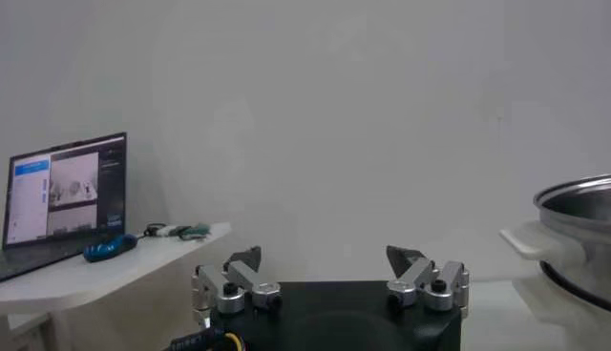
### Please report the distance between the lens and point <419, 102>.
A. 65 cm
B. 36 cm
A.

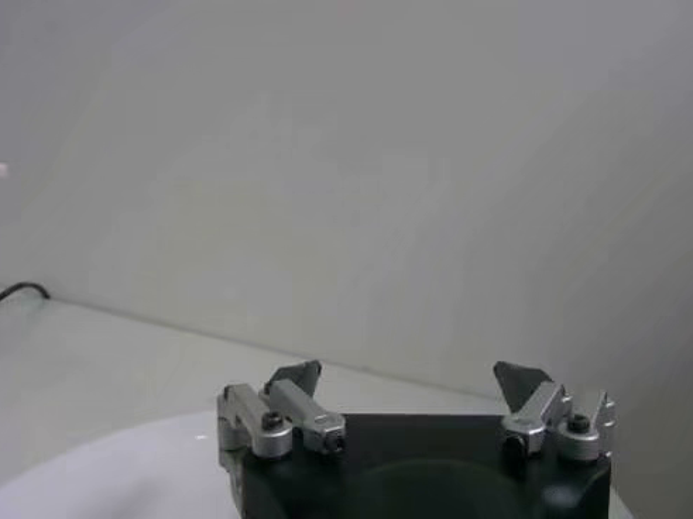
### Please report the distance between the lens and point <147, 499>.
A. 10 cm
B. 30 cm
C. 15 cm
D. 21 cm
B.

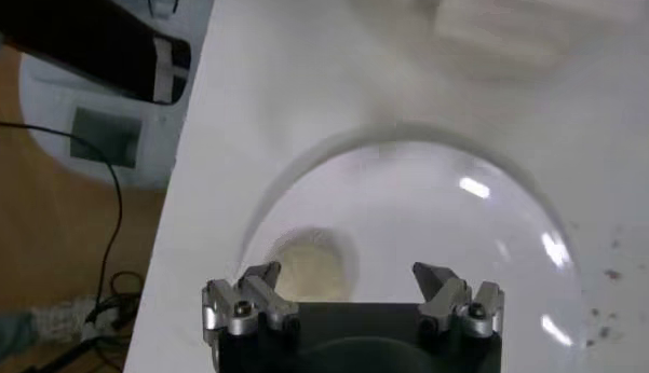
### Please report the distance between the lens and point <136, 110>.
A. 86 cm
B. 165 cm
A.

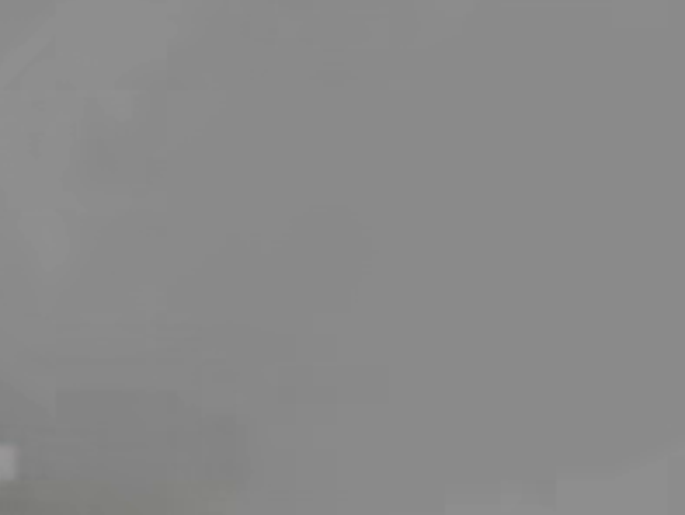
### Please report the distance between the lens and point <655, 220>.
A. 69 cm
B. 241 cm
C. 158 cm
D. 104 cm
A.

